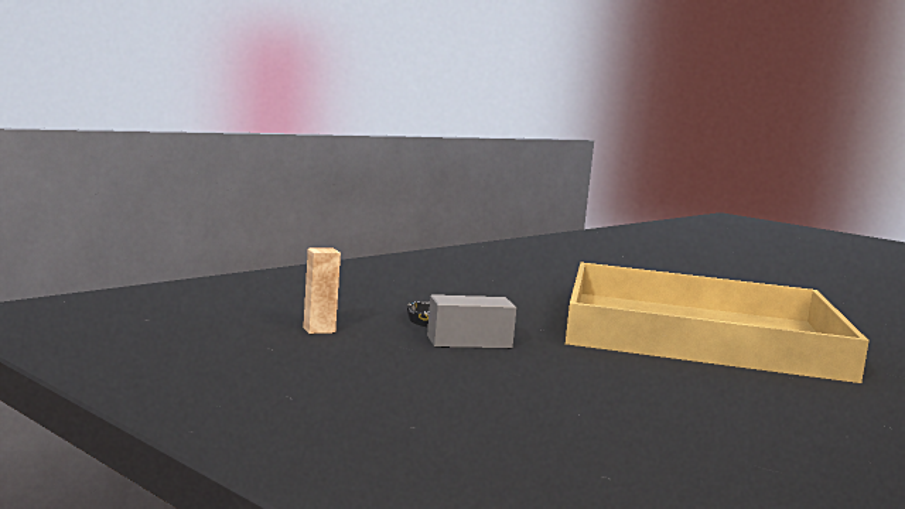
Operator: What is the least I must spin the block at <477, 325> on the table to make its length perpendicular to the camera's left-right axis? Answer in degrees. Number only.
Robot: 77
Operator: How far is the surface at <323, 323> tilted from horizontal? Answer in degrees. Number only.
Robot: 90
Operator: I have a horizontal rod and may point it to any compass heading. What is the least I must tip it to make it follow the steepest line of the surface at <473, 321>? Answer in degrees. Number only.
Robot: 90
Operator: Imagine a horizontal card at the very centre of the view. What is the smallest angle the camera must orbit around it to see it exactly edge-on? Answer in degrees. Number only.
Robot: 10
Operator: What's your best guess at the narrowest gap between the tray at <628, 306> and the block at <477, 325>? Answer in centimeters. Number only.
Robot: 5.0
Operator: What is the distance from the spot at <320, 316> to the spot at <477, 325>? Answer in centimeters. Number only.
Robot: 12.2
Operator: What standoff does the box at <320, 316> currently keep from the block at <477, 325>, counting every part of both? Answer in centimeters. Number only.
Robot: 7.3
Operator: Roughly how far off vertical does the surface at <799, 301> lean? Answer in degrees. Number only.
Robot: 0
